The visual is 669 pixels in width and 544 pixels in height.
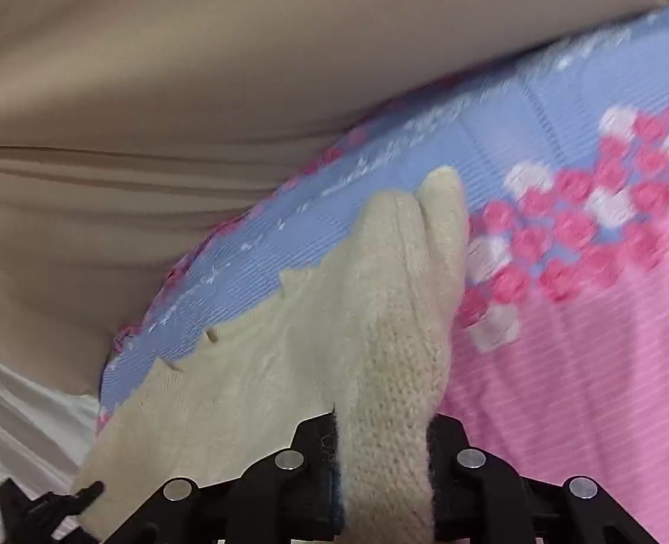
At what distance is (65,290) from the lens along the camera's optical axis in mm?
561

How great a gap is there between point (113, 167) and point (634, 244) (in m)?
0.579

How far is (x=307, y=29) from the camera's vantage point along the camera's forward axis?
0.287m

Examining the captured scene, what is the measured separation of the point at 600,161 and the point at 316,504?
28.5cm

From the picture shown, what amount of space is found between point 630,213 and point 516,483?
22.1 centimetres

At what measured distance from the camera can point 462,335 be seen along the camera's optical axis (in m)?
0.236

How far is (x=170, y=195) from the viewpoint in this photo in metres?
0.494

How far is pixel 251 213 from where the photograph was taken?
20.62 inches

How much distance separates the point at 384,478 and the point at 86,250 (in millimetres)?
636

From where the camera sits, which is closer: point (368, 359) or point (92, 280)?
point (368, 359)

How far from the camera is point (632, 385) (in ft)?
0.487

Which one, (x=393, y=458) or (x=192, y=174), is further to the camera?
(x=192, y=174)

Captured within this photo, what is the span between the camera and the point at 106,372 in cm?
68.3

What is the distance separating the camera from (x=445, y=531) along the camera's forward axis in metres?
0.062

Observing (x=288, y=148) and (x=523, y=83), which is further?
(x=288, y=148)

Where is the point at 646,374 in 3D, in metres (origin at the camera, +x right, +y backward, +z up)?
(0.175, -0.145, -0.055)

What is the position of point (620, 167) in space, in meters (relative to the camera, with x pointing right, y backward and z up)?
(0.207, -0.201, 0.084)
